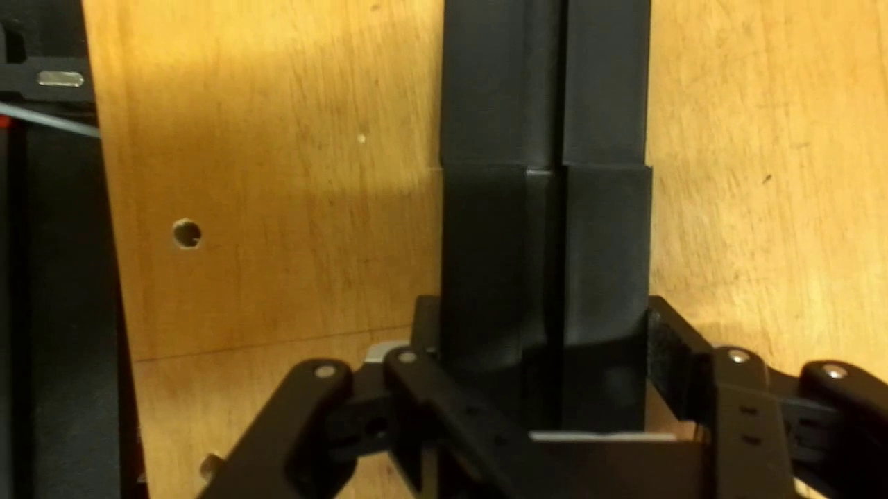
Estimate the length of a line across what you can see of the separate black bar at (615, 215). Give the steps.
Physical size ≈ 2.4 cm
Endpoints: (566, 215), (649, 216)
Apparent size = √((649 − 566)² + (216 − 215)²) = 83 px
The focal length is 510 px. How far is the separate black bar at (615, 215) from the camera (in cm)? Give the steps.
Distance = focal length × physical size ÷ apparent size = 510 × 2.4 ÷ 83 = 14.7 cm
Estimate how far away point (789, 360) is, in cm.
17.1
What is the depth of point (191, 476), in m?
0.175
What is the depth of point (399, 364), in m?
0.116
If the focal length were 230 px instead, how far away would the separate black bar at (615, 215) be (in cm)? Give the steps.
Distance = focal length × physical size ÷ apparent size = 230 × 2.4 ÷ 83 = 6.7 cm
